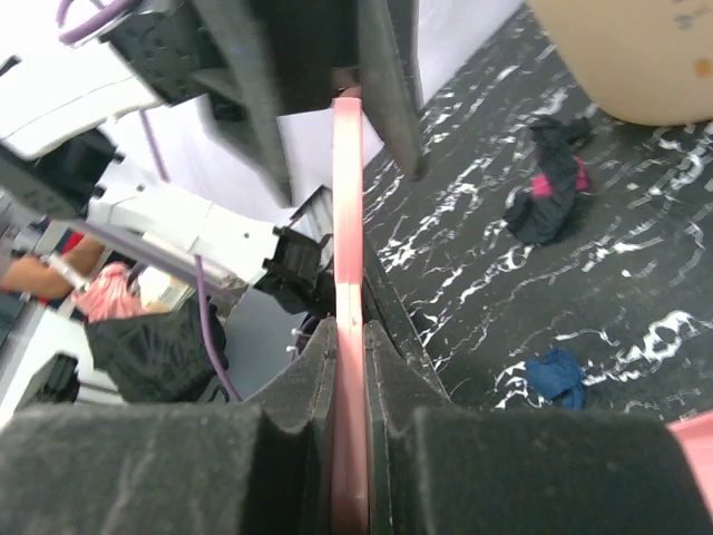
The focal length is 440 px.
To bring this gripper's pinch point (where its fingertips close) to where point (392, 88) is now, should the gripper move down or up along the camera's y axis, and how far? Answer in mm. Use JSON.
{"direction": "up", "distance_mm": 84}

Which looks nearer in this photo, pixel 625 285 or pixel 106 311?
pixel 625 285

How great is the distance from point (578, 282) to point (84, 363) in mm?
2508

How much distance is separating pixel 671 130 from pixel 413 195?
0.32 metres

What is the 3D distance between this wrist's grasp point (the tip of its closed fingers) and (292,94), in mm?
113

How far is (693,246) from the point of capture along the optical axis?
1.110 feet

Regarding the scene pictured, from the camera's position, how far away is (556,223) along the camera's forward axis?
41.9 centimetres

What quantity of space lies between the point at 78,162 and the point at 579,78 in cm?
49.7

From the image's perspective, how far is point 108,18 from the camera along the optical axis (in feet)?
0.95

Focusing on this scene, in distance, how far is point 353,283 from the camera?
132mm

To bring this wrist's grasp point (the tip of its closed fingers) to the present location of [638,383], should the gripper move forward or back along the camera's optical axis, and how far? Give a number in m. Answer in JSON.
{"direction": "forward", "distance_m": 0.172}

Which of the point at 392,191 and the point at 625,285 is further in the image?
the point at 392,191

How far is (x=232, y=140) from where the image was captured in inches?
7.15

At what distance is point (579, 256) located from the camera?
0.40m

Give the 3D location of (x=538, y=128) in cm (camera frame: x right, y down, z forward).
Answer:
(20.5, -16.1, 48.9)

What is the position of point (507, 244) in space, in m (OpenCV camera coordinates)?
(0.162, -0.029, 0.471)

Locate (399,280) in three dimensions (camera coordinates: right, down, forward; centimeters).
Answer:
(5.5, 1.1, 56.7)

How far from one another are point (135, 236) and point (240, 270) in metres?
0.34

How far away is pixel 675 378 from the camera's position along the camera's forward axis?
12.07 inches

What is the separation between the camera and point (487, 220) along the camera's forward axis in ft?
1.66

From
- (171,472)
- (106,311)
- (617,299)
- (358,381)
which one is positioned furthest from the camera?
(106,311)

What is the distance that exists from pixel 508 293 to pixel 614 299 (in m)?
0.10

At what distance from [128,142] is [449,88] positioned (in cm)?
51.8

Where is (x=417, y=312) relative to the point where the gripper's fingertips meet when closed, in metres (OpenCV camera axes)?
(0.072, 0.028, 0.368)

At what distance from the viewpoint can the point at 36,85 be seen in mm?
323

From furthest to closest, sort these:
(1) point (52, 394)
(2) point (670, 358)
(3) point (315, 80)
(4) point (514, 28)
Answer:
(1) point (52, 394) → (4) point (514, 28) → (2) point (670, 358) → (3) point (315, 80)

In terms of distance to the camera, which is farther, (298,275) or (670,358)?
(298,275)
